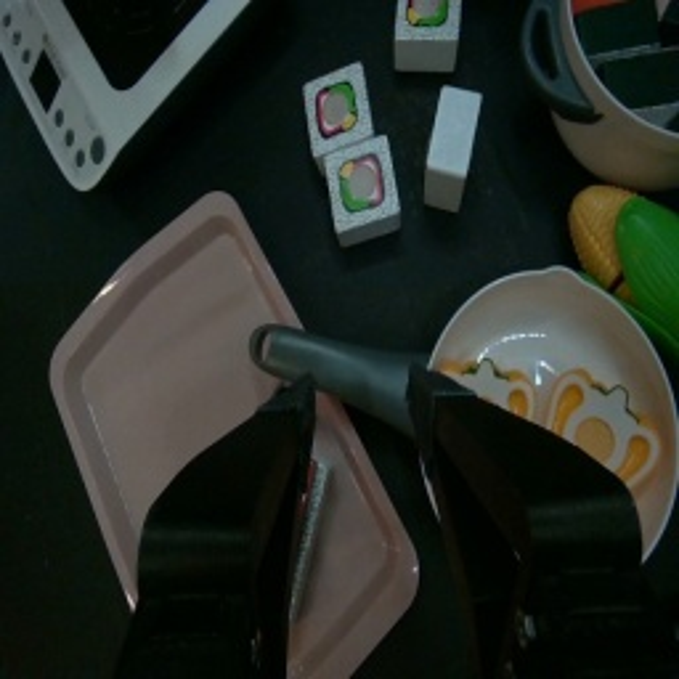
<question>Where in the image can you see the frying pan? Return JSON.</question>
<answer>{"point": [545, 385]}</answer>
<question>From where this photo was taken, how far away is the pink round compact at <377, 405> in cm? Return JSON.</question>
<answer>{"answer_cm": null}</answer>
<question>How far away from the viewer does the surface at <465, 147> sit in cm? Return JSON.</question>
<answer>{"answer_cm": 21.3}</answer>
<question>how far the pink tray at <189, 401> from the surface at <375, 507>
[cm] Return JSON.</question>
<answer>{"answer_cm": 12.4}</answer>
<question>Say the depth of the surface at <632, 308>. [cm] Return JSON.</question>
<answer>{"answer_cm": 19.4}</answer>
